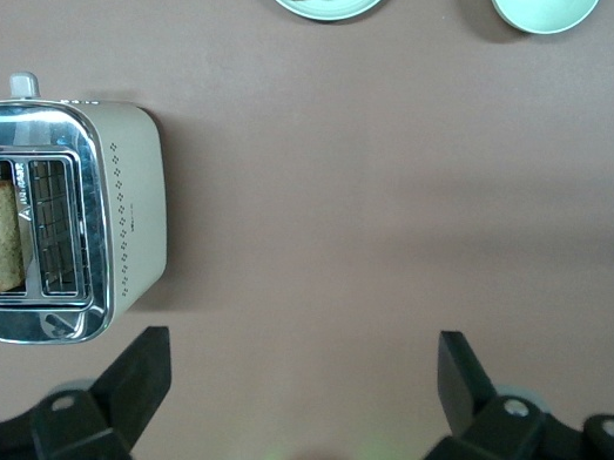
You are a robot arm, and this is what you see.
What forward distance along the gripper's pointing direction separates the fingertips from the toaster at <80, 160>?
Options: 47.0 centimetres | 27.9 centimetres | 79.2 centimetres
27.9 centimetres
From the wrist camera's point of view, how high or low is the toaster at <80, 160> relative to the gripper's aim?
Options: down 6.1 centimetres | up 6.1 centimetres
up 6.1 centimetres
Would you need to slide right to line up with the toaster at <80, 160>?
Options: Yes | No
No
